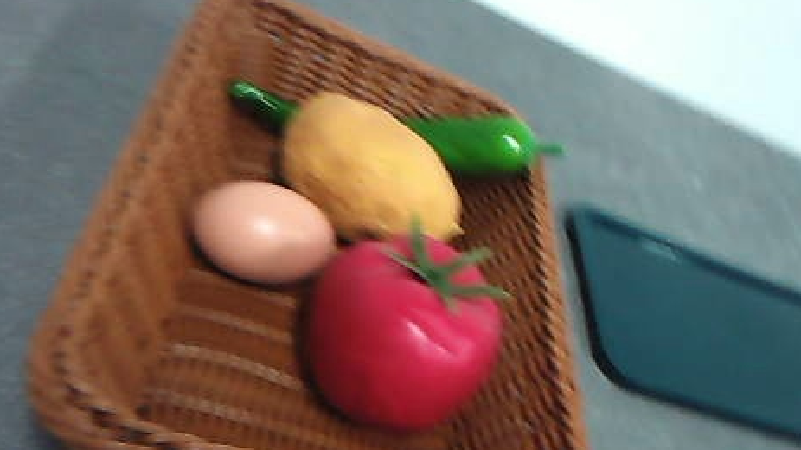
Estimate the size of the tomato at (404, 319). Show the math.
True span ≈ 7.8 cm
Edge pixels: (382, 426), (423, 235)
Span in pixels = sqrt((423 - 382)^2 + (426 - 235)^2) = 195 px
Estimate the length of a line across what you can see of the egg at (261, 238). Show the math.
True span ≈ 4.1 cm
Edge pixels: (249, 279), (277, 186)
Span in pixels = sqrt((277 - 249)^2 + (279 - 186)^2) = 97 px
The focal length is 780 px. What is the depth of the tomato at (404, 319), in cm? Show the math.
Distance from the camera = focal length * true span / span in pixels = 780 * 7.8 / 195 = 31.2 cm
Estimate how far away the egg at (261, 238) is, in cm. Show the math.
Distance from the camera = focal length * true span / span in pixels = 780 * 4.1 / 97 = 33.0 cm
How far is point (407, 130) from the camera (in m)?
0.38
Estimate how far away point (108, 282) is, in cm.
25.6
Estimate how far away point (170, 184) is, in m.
0.32
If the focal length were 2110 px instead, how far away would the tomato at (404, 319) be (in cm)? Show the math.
Distance from the camera = focal length * true span / span in pixels = 2110 * 7.8 / 195 = 84.4 cm
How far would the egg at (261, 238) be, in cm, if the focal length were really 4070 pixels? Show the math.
Distance from the camera = focal length * true span / span in pixels = 4070 * 4.1 / 97 = 172.0 cm
